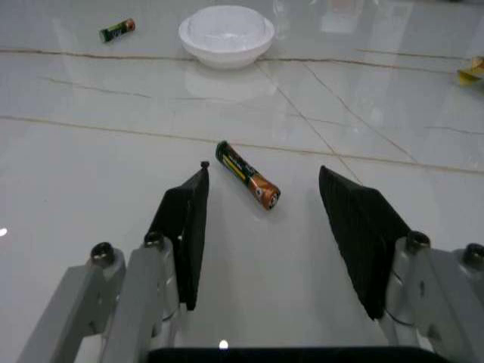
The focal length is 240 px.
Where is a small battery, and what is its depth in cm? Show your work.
Location: (125, 26)
Endpoints: (100, 37), (135, 23)
Size in the image = √((135 − 100)² + (37 − 23)²) = 38 px
Physical size ≈ 4.3 cm
Distance from the camera = focal length × physical size / size in the image = 240 × 4.3 / 38 = 27.2 cm
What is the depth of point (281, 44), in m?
0.26
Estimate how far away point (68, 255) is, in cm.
10.8
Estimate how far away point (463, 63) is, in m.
0.23
